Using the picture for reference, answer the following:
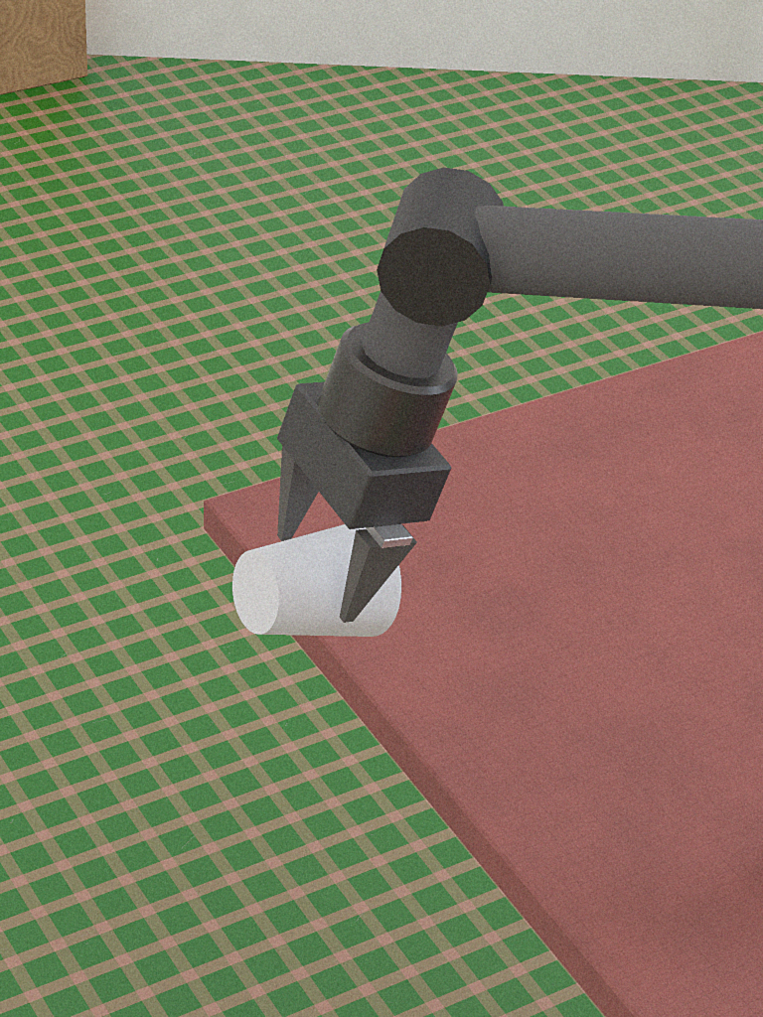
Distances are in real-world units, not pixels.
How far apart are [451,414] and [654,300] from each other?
223.9 cm

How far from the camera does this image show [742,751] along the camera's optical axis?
1.56 meters

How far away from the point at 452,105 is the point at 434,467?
300.8 centimetres

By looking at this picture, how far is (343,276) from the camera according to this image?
147.95 inches

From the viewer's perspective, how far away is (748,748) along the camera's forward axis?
1559 millimetres

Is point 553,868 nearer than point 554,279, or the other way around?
point 554,279

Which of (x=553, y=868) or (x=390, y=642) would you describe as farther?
(x=390, y=642)

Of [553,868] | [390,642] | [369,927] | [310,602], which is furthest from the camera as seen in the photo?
[369,927]

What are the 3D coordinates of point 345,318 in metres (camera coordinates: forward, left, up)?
(3.661, 0.056, 0.294)

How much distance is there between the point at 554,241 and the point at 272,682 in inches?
71.20

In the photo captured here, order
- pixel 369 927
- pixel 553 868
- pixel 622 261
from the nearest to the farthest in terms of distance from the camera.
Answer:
pixel 622 261 → pixel 553 868 → pixel 369 927

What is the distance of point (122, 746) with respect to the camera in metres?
2.88

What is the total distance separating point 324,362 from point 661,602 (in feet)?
6.33

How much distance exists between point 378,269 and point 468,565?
0.49m

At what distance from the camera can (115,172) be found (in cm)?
398.8

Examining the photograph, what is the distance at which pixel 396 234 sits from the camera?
1.23 m

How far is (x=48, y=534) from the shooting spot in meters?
3.20

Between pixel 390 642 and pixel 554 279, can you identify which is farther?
pixel 390 642

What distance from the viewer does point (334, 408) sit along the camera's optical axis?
1.29 m

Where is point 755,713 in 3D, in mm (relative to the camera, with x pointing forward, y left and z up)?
(1587, -250, -137)

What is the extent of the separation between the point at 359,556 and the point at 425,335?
137 mm

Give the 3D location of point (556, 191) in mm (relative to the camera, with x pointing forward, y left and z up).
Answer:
(4006, -296, 536)

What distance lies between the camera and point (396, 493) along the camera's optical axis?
1.30 metres
